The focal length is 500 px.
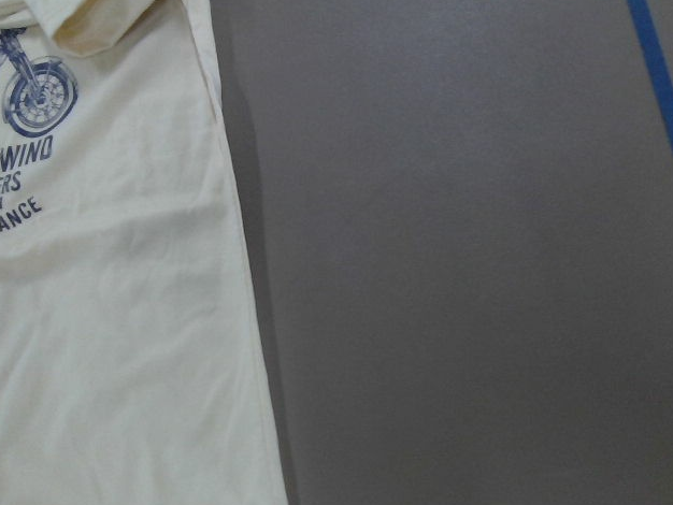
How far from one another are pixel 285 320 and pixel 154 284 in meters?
0.078

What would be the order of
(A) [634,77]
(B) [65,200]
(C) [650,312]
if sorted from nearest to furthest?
(C) [650,312] → (A) [634,77] → (B) [65,200]

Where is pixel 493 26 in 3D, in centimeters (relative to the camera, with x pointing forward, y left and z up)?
(28.1, -8.9, 12.8)

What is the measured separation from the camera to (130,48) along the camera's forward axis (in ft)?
1.027

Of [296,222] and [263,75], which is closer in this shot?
[296,222]

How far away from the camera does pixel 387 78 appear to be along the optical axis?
285 mm

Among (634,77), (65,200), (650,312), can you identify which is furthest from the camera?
(65,200)

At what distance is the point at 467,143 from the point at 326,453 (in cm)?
17.9

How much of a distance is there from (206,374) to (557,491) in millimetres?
181

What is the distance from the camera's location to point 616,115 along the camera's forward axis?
0.261 m

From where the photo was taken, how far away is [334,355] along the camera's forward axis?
25.9 centimetres

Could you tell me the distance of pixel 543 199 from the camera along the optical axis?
0.848 feet

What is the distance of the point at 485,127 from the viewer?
0.270 metres

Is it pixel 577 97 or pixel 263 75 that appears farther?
pixel 263 75

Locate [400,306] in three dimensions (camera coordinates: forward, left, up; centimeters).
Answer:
(25.9, -3.3, -2.8)

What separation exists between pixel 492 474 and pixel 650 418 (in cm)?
7.8

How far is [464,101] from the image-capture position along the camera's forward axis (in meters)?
0.275

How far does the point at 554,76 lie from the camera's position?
0.270m

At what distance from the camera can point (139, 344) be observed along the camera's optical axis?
10.75 inches

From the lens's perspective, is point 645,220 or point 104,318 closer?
point 645,220

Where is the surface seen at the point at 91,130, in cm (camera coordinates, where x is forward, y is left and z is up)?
(30.3, 14.9, 7.4)

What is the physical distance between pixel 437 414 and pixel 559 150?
0.495ft

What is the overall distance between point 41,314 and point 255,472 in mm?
152
